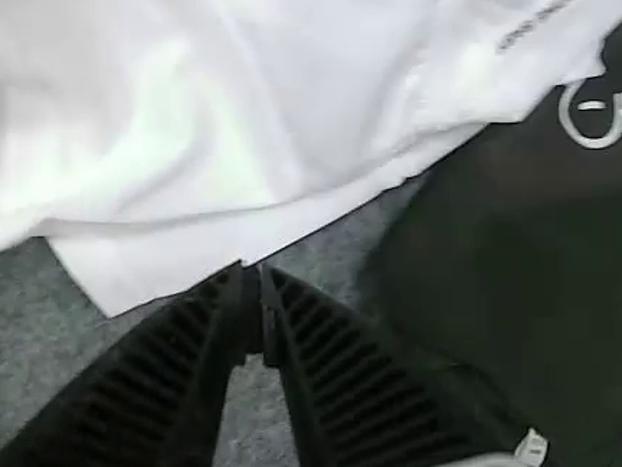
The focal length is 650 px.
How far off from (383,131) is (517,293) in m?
0.074

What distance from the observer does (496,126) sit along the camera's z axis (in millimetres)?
224

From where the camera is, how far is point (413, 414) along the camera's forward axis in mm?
95

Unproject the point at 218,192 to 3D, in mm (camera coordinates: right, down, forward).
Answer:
(-30, -13, 210)

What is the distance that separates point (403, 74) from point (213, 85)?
0.207 ft

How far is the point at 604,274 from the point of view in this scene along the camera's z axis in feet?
0.796

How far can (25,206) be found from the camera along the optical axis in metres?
0.196

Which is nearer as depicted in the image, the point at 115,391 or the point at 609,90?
the point at 115,391

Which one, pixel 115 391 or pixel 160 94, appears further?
pixel 160 94

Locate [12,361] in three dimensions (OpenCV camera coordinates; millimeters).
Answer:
(-98, 42, 218)

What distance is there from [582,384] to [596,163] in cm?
8.4

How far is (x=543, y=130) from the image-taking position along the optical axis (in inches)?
8.90

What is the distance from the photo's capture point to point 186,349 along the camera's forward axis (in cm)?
10.6

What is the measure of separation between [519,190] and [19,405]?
7.24 inches

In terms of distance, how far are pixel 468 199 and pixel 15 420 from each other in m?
0.170

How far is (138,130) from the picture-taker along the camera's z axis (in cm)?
19.3

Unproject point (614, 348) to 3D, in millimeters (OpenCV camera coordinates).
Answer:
(115, 43, 253)

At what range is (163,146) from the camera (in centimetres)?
19.6

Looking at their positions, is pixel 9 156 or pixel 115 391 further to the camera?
pixel 9 156

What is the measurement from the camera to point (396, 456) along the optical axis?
8.7 cm

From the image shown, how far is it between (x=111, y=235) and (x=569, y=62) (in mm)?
165
